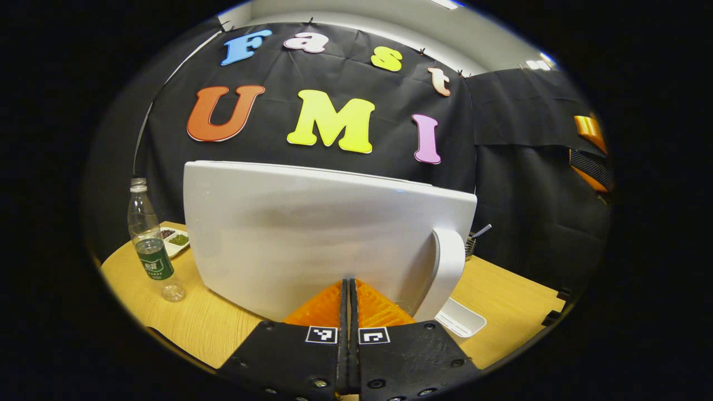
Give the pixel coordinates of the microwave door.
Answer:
(312, 233)

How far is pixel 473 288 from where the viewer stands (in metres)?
0.295

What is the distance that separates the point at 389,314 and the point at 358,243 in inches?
2.52

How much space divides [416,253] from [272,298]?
0.148 m

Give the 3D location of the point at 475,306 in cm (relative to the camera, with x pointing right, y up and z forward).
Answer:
(23.6, -22.7, 22.5)

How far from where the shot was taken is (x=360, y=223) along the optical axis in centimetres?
12.9

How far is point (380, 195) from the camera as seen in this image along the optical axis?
125 millimetres

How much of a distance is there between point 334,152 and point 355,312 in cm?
62.1

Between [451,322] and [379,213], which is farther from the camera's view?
[451,322]

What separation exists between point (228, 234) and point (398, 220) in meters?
0.149

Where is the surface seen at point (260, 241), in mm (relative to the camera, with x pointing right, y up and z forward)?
(-78, -37, 131)

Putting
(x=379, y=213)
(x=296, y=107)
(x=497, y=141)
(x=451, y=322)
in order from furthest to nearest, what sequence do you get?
(x=497, y=141), (x=296, y=107), (x=451, y=322), (x=379, y=213)

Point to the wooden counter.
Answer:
[212,323]

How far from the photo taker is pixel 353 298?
0.105 m

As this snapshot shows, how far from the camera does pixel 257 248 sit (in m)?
0.132

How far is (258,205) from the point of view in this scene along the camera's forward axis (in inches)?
4.95

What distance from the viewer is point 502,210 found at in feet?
2.664

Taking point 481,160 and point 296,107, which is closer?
point 296,107

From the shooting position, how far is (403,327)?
6.2 cm
